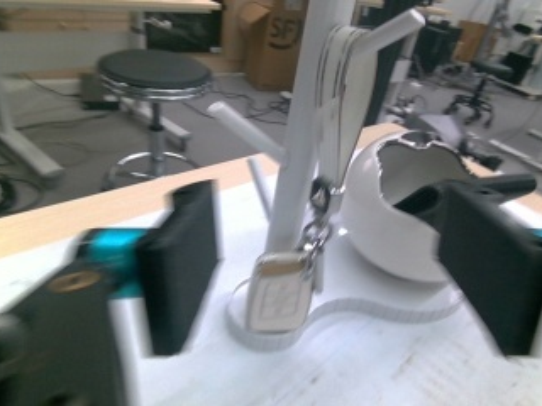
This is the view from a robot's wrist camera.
Can you tell how far the key fob at pixel [276, 293] is from the camera? Give it in mm. A rough figure will do. Tell me briefly.
220 millimetres from the camera.
Of the point at [356, 320] and the point at [70, 114], which is a longer way from the camera? Answer in a sentence.
The point at [70, 114] lies farther out.
Next, the distance between the key fob at pixel [276, 293] and the point at [458, 334]. Give it in mm. A rough figure will do. Answer in a sentence.
My estimate is 169 millimetres.
please estimate depth for the point at [458, 334]
Give it in mm. A rough figure will do. Answer in a sentence.
It's about 285 millimetres away.
